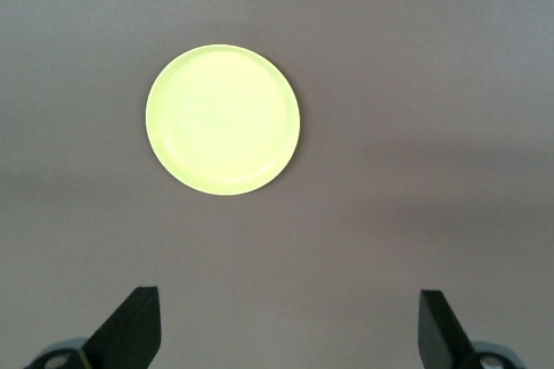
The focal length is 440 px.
**hmm, the yellow plate at column 222, row 120... left of my hand or right?**
Left

**I'd like the distance from the camera to the yellow plate at column 222, row 120. [inches] Round it. Spell it out.**
Twenty-one inches

